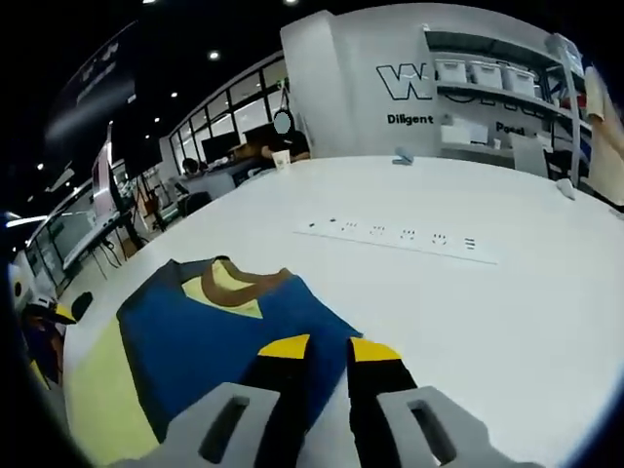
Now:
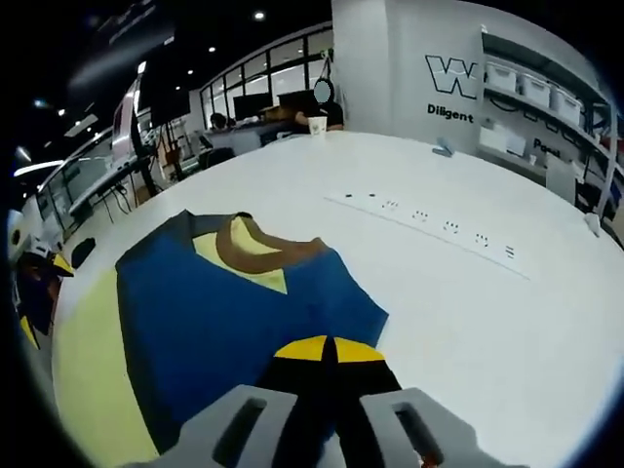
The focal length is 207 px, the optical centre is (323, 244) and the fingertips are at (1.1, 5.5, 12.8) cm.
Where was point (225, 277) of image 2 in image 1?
[211, 312]
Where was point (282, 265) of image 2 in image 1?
[256, 296]
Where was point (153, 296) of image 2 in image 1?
[154, 336]
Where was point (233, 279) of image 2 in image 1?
[218, 313]
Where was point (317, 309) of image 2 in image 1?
[288, 327]
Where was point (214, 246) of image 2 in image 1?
[200, 288]
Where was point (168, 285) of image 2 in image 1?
[165, 325]
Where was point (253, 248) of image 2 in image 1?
[233, 285]
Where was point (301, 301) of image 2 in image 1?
[275, 323]
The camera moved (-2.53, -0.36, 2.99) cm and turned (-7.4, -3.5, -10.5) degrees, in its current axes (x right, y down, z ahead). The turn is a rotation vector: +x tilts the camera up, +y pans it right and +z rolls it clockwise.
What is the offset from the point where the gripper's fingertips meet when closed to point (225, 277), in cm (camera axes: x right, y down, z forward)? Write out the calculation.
Match in image 1: (211, 312)
Lens distortion: too large to triangulate
Estimated depth ≈ 16.9 cm
Right of the camera ≈ -8.7 cm
Down from the camera ≈ 3.0 cm
From the fingertips = (right, down, depth) - fingertips = (-8.7, 3.0, 16.9) - (1.1, 5.5, 12.8) = (-9.8, -2.5, 4.1) cm
Between the fingers? no
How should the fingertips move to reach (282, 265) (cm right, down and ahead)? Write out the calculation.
Match in image 1: (256, 296)
Lens distortion: too large to triangulate
Estimated depth ≈ 17.2 cm
Right of the camera = (x - centre x) × depth / focal length = (282 - 323) × 17.2 / 207 = -3.4 cm
Down from the camera = (y - centre y) × depth / focal length = (265 - 244) × 17.2 / 207 = 1.7 cm
From the fingertips = (right, down, depth) - fingertips = (-3.4, 1.7, 17.2) - (1.1, 5.5, 12.8) = (-4.5, -3.8, 4.4) cm
Between the fingers? no
